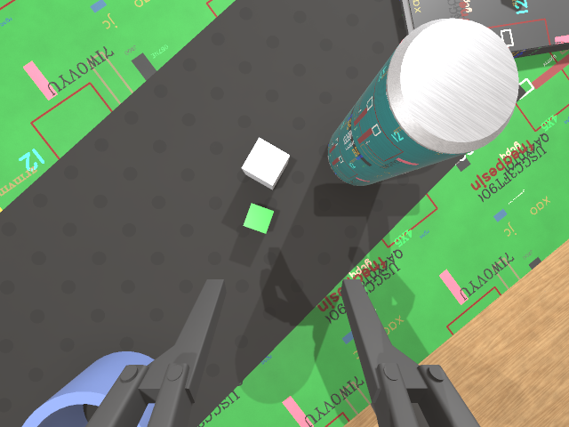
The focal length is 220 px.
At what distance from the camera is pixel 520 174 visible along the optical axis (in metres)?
0.23

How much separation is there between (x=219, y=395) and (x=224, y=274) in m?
0.12

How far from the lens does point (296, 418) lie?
0.22m

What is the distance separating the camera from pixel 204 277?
21.4 centimetres

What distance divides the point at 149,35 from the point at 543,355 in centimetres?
181.7

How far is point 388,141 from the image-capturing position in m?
0.12

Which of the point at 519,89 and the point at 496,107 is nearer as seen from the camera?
the point at 496,107

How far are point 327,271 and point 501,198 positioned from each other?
0.20 meters

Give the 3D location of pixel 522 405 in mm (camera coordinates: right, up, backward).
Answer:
(1128, -909, -1037)

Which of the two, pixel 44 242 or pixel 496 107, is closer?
pixel 496 107

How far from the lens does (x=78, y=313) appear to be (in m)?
0.21

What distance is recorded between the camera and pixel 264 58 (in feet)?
0.72

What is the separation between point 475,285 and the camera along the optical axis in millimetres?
229

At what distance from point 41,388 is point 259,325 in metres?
0.21

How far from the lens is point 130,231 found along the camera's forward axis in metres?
0.21

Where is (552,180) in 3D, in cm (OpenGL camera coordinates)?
(28.8, 3.6, -23.5)
